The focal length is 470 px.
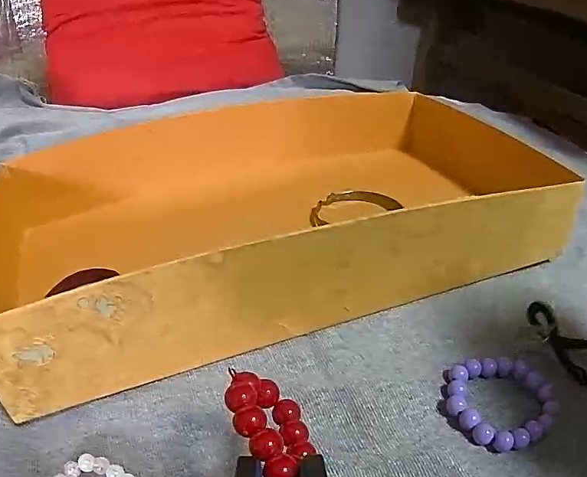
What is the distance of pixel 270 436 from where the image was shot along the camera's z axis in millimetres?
119

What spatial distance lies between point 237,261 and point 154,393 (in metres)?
0.07

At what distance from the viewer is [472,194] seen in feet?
1.22

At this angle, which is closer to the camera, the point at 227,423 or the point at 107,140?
the point at 227,423

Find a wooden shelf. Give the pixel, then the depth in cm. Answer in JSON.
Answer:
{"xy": [580, 0], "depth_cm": 48.0}

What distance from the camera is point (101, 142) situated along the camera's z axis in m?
0.33

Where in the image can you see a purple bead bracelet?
(500, 403)

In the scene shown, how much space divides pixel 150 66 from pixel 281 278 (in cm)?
63.0

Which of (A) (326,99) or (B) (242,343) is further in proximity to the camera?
(A) (326,99)

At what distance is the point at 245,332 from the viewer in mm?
213

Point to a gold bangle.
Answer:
(355, 205)

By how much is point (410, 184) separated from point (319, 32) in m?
0.74

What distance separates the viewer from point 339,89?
2.246 ft

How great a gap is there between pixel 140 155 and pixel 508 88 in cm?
88.0

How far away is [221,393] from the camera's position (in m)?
0.20

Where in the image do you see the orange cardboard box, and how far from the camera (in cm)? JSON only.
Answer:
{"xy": [273, 298], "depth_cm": 20.9}

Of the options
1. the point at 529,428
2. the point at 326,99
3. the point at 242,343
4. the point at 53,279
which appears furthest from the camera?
the point at 326,99

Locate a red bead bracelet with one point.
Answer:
(269, 429)

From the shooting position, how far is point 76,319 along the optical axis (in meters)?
0.17

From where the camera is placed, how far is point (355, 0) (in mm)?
998

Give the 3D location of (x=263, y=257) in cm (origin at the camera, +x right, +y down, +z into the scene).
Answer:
(-1.2, 0.8, 19.5)

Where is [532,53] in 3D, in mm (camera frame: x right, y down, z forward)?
(512, -433, 885)
